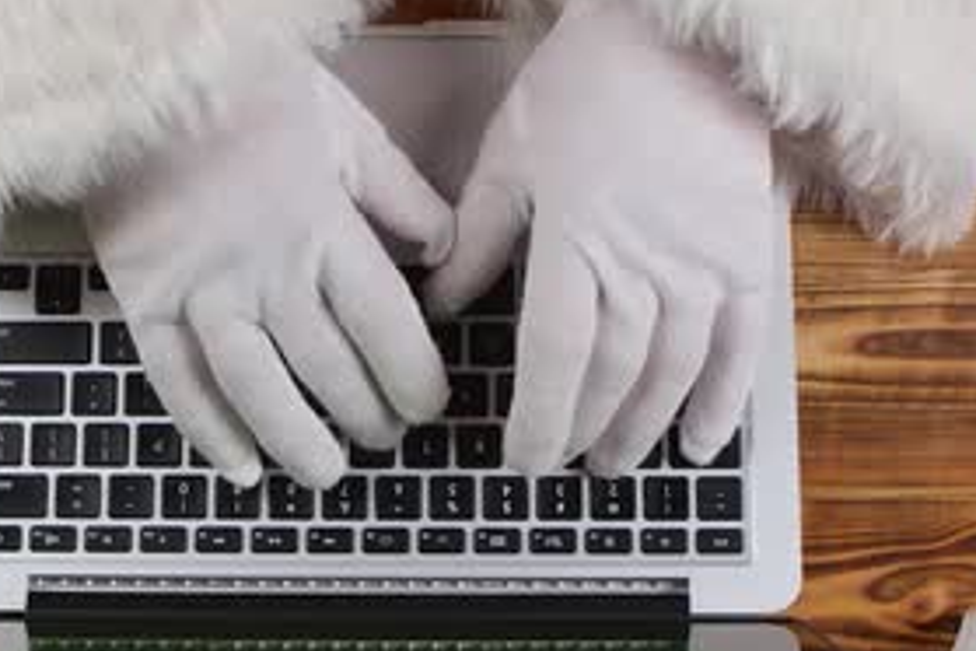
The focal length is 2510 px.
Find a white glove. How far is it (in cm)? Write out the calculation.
Pixel: (620, 243)
Endpoints: (617, 1), (624, 470)
Size in pixels = √((624 - 617)² + (470 - 1)²) = 469 px
True size ≈ 15.0 cm
Depth = focal length · true size / size in pixels = 2510 · 15.0 / 469 = 80.3 cm
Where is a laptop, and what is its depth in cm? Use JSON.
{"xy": [358, 561], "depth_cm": 84.2}
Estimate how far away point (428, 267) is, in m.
0.841
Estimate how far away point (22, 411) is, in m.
0.849
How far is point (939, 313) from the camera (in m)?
0.896
